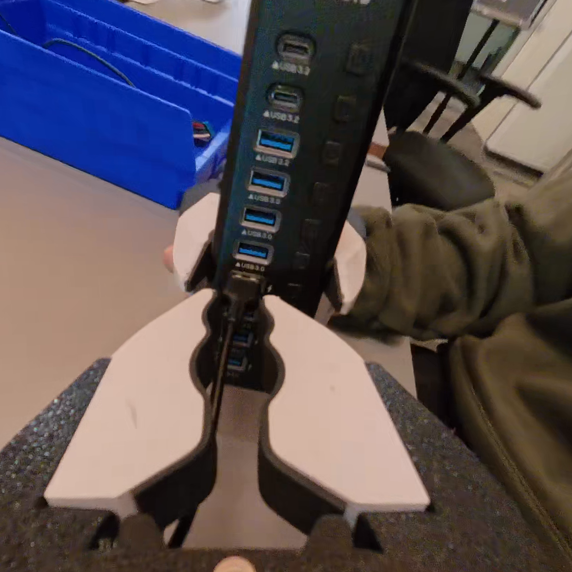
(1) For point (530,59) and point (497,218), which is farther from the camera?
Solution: point (530,59)
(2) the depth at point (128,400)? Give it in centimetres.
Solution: approx. 7.5 centimetres
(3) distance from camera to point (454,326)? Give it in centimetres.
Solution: approx. 38.1 centimetres
